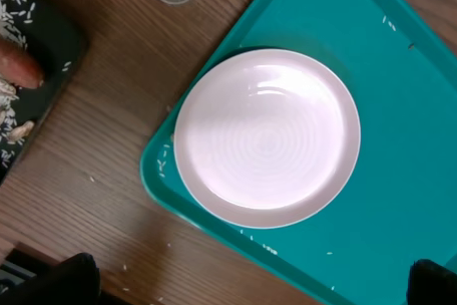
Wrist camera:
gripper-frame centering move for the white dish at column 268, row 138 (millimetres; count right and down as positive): [14, 60]
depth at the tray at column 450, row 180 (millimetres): 387
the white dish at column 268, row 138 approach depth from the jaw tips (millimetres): 242
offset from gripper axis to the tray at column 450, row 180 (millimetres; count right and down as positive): [234, 123]
